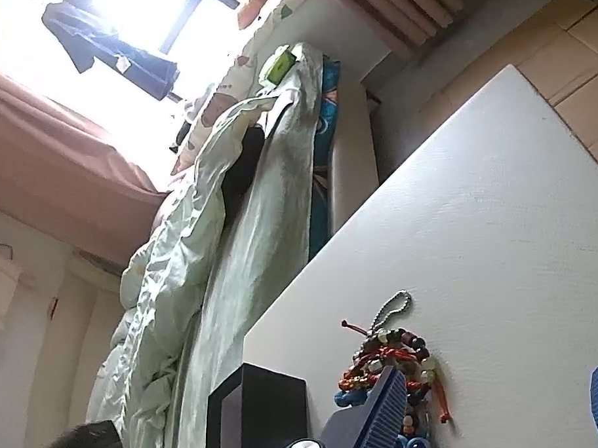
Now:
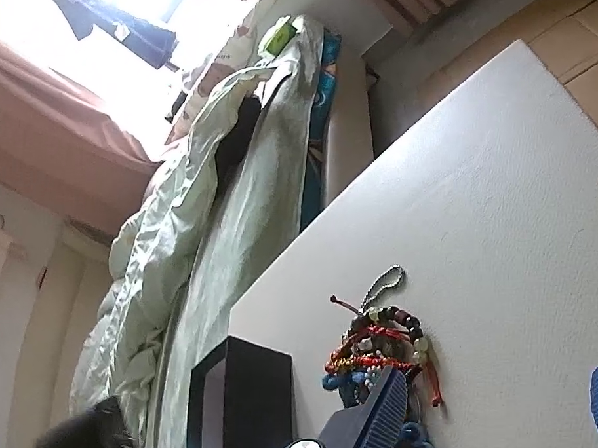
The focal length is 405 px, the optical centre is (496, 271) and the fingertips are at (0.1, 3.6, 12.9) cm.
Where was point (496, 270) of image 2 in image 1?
[497, 290]
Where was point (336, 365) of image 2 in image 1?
[349, 382]
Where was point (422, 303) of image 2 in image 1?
[428, 325]
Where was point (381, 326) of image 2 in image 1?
[391, 347]
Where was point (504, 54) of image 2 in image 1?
[496, 79]
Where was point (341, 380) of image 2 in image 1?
[355, 396]
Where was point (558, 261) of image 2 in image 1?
[555, 280]
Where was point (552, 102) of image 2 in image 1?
[544, 125]
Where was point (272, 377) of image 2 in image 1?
[287, 401]
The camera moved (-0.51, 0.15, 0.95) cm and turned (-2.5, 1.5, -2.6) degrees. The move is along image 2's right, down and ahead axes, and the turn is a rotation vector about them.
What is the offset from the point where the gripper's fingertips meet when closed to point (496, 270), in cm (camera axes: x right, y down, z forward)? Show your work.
Match in image 1: (497, 290)
Lens distortion: small
With the camera's turn undone = (497, 290) rotated by (2.5, -1.5, 2.6) degrees = (486, 272)
Disparity in x = 486 − 496 = -10 px
Pixels from centre = 486 − 496 = -10 px
Depth = (focal length × move right − pixels from centre × move ahead) ÷ disparity = (405 × (-0.51) − (-10) × 0.95) ÷ (-10) = (-206.55 − (-9.5)) ÷ (-10) = -197.05 ÷ (-10) = 19.7 cm
Right of the camera = (x − centre x) × depth ÷ focal length = (496 − 496) × 19.7 ÷ 405 = 0.0 cm
Down from the camera = (y − centre y) × depth ÷ focal length = (270 − 271) × 19.7 ÷ 405 = 0.0 cm
Offset = (right, down, depth) − fingertips = (0.0, 0.0, 19.7) − (0.1, 3.6, 12.9) = (-0.1, -3.6, 6.8) cm
Would the fingertips close on that exact spot? no
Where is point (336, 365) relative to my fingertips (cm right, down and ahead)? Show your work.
Match in image 1: (349, 382)
Lens distortion: too large to triangulate
Estimated depth ≈ 21.9 cm
Right of the camera ≈ -9.4 cm
Down from the camera ≈ 5.5 cm
Offset = (right, down, depth) − fingertips = (-9.4, 5.5, 21.9) − (0.1, 3.6, 12.9) = (-9.5, 1.9, 9.0) cm
Would the fingertips close on that exact spot? no
